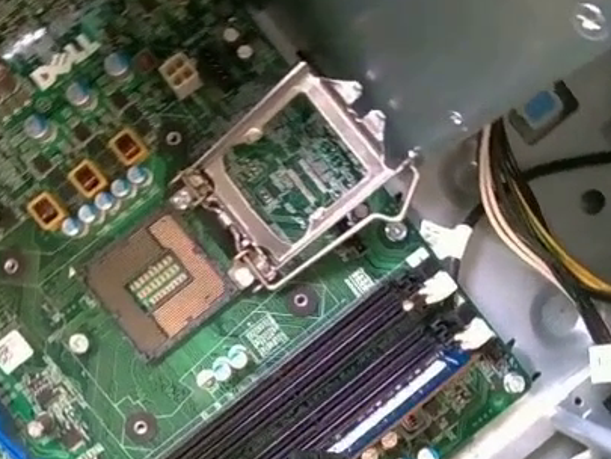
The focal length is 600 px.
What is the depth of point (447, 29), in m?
0.129
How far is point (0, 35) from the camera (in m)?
0.212
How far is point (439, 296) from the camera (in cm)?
20.4
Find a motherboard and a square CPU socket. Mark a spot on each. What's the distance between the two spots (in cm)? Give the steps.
Motherboard: at (92, 286), depth ≈ 21.4 cm
Square CPU socket: at (160, 286), depth ≈ 21.7 cm
Offset in the image plane ≈ 2.4 cm
Depth offset = 21.7 − 21.4 = 0.3 cm
Distance = √(offset in the image plane² + depth offset²) = √(2.4² + 0.3²) = 2.4 cm
